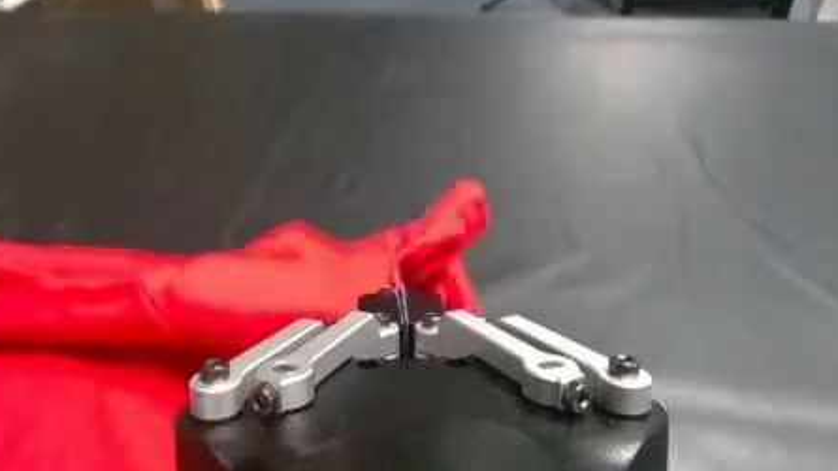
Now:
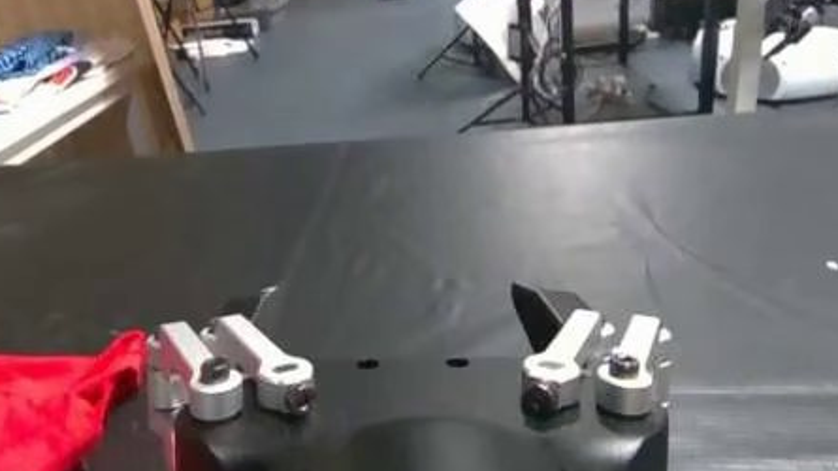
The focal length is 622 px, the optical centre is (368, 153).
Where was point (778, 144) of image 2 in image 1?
out of view
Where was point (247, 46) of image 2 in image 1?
out of view
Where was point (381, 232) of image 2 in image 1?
[375, 137]
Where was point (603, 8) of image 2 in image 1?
out of view
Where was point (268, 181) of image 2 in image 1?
[262, 57]
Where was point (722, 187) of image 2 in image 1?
[796, 125]
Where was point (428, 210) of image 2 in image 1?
[435, 113]
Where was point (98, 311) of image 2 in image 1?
[53, 199]
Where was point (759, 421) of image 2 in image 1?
[784, 454]
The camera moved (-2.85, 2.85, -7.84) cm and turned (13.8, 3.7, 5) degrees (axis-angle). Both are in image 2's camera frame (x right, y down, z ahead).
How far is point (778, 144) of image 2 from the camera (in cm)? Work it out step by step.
Same point in image 1: out of view, so can't triangulate
Depth ~ 52.5 cm
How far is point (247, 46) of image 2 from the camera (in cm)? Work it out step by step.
Same point in image 1: out of view, so can't triangulate
Depth ~ 466.5 cm
